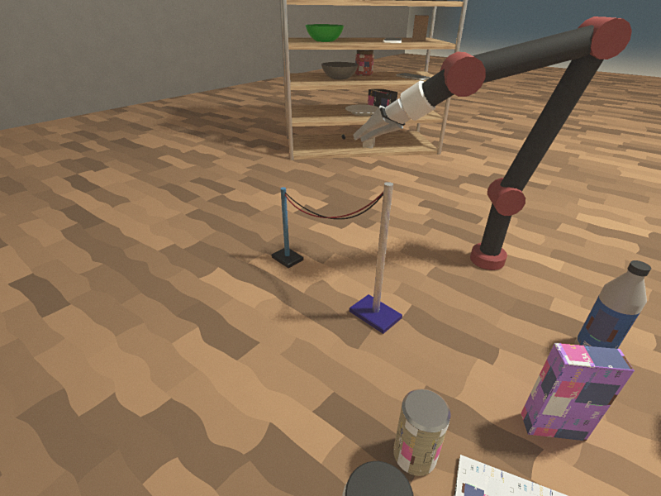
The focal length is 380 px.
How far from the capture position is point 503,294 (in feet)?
2.996

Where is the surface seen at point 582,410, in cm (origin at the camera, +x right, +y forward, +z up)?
(38.0, 57.2, -24.4)

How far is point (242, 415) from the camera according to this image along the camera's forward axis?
64.2 cm

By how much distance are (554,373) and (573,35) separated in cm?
60.5

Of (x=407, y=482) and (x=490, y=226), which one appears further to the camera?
(x=490, y=226)

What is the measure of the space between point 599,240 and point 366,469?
1.064 metres

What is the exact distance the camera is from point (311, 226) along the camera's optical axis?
3.845ft

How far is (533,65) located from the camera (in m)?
0.709

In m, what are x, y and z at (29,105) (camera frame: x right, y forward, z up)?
(-1.603, 2.022, 0.759)

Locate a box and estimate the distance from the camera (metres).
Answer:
(574,391), 0.552 metres

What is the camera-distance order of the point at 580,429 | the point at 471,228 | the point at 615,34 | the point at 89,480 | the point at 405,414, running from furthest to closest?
the point at 471,228, the point at 615,34, the point at 580,429, the point at 89,480, the point at 405,414

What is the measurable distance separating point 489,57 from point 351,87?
2.981ft

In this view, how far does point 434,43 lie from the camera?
5.003ft

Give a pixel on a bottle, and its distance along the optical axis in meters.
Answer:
(615, 308), 0.683 meters

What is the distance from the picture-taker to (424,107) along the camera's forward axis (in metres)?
0.747

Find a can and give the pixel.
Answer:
(420,431)

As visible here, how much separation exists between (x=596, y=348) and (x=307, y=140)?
152.8cm

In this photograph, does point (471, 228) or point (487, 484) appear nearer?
point (487, 484)

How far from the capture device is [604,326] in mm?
708

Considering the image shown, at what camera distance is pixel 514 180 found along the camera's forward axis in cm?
87.6
